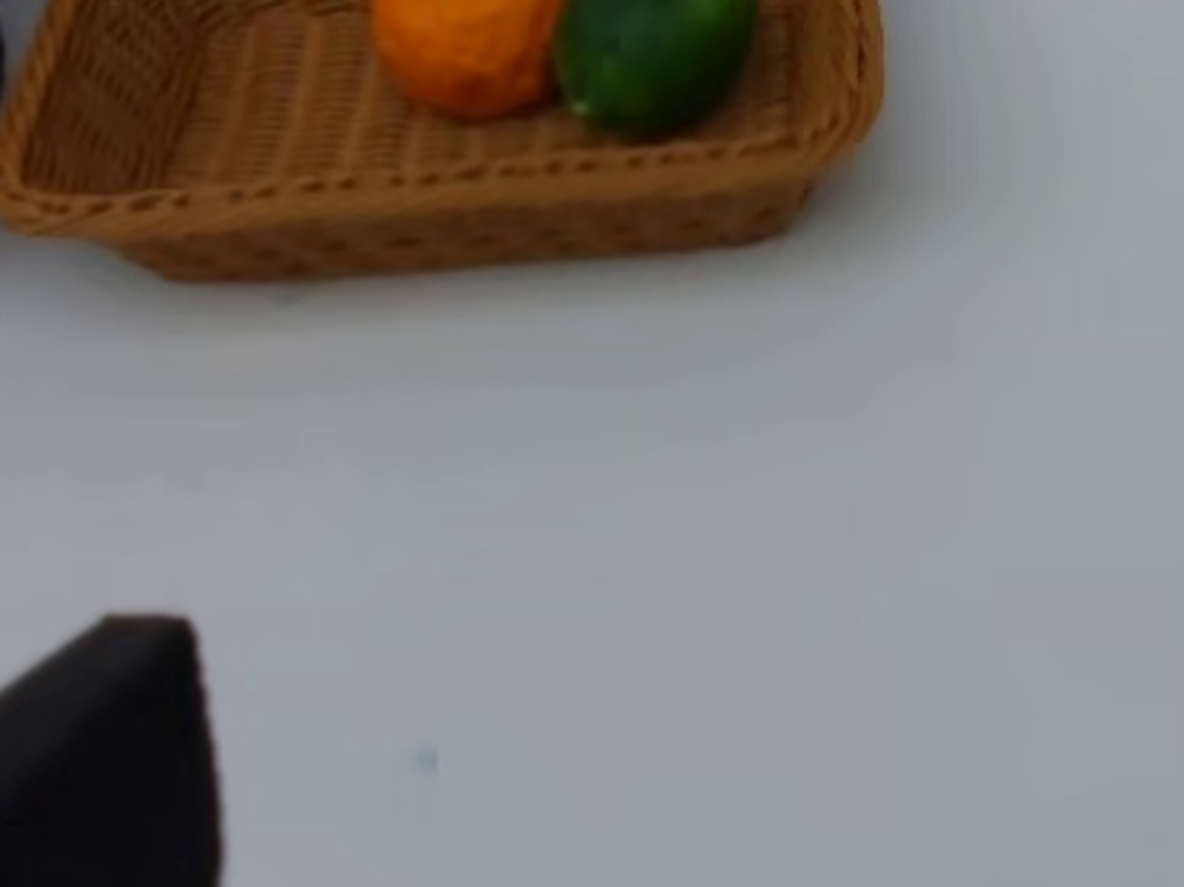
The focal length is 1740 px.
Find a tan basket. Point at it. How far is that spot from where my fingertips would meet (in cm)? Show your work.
Where the fingertips would meet: at (847, 672), depth: about 12.0 cm
Tan basket: at (433, 221), depth: about 57.5 cm
Ahead = object depth - fingertip depth = 57.5 - 12.0 = 45.5 cm
Right of the fingertips: about -12.7 cm
Down from the fingertips: about -3.5 cm
Distance = sqrt(ahead^2 + right^2 + down^2) = sqrt(45.5^2 + (-12.7)^2 + (-3.5)^2) = 47.4 cm
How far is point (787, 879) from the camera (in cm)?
45.0
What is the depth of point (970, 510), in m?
0.52
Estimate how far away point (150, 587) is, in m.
0.53
